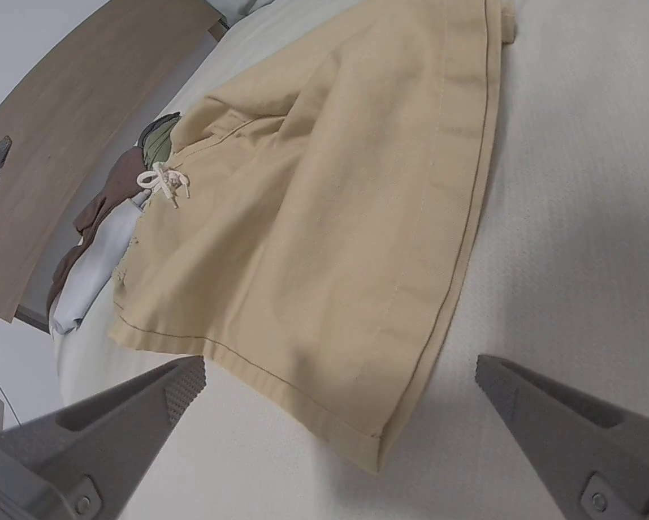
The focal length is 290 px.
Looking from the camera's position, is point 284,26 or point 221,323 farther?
point 284,26

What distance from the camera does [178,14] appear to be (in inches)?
36.89

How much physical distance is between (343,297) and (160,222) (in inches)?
10.16

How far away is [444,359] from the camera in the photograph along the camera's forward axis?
0.10m

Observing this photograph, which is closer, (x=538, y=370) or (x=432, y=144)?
(x=538, y=370)

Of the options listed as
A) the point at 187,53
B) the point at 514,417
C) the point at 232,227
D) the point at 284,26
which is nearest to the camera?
the point at 514,417

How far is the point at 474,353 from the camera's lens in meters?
0.10

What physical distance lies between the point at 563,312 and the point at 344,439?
0.302ft

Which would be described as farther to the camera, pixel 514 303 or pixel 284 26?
pixel 284 26

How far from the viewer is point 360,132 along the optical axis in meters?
0.12

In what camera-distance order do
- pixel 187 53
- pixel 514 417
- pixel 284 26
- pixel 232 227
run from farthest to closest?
pixel 187 53
pixel 284 26
pixel 232 227
pixel 514 417

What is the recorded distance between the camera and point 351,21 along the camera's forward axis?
247 millimetres

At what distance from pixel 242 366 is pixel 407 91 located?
0.16m

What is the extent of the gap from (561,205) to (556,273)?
0.03 m

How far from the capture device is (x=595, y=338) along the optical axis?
0.234 ft

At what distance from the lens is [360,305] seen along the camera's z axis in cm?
12.4

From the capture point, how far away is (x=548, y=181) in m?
0.10

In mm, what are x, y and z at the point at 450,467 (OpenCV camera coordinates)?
(42, 72, 86)

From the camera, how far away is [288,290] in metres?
0.14

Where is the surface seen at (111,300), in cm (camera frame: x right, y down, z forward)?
(-29.2, 6.3, 35.7)

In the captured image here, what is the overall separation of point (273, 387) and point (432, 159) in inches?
4.95

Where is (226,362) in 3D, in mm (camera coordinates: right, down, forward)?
(-53, 57, 157)

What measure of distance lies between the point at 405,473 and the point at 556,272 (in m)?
0.09
